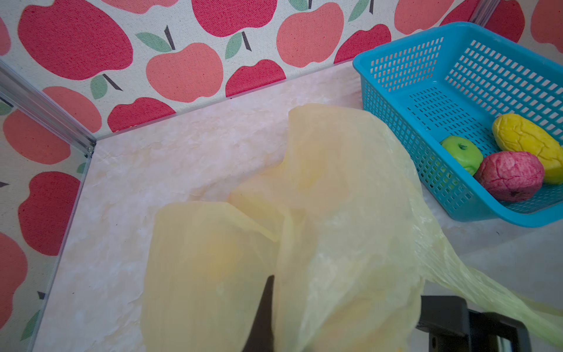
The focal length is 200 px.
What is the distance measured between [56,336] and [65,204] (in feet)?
0.942

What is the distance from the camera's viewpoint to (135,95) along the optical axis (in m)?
0.516

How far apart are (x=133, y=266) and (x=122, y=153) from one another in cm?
28.3

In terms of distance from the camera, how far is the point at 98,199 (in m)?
0.429

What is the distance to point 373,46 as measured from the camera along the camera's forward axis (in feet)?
1.952

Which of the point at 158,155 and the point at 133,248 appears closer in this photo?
the point at 133,248

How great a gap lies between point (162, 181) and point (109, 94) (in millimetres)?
272

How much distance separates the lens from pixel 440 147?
0.260 metres

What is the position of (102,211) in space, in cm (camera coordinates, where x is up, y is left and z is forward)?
(-7.8, 36.4, 41.1)

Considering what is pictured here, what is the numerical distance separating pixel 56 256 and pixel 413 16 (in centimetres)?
105.1

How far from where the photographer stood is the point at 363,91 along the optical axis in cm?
40.9

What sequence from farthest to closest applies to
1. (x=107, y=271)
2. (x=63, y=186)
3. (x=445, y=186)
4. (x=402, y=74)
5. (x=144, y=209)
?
1. (x=63, y=186)
2. (x=402, y=74)
3. (x=144, y=209)
4. (x=107, y=271)
5. (x=445, y=186)

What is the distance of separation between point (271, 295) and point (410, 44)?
519mm

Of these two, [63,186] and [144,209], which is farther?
[63,186]

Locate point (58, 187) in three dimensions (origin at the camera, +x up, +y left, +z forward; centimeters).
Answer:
(-3.4, 51.9, 46.7)

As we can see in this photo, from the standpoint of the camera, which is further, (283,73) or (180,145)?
(283,73)

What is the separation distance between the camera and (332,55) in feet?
1.913

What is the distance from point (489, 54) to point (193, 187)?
61.2 centimetres

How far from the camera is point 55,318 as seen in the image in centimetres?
31.6

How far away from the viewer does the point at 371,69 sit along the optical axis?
41.0 centimetres

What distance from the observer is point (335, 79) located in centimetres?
53.2

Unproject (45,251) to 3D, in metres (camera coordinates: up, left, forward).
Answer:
(-0.154, 0.477, 0.406)

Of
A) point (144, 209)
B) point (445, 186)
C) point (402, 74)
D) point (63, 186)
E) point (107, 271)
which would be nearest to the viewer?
point (445, 186)
